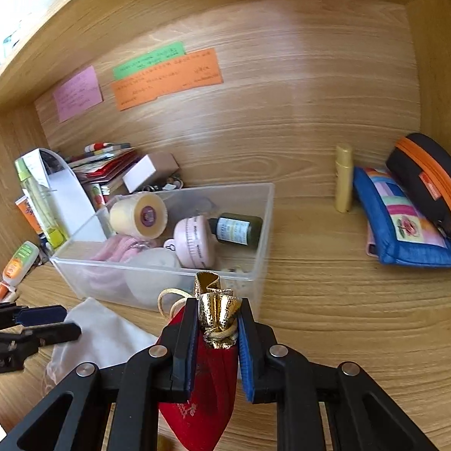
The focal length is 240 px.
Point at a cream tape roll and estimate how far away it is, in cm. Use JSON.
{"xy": [140, 215], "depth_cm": 30.3}
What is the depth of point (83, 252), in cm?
29.8
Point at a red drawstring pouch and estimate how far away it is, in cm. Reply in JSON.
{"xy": [198, 422], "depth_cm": 8.6}
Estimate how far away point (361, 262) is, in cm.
24.1
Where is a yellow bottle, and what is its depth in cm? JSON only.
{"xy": [344, 163], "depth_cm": 27.4}
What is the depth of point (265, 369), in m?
0.070
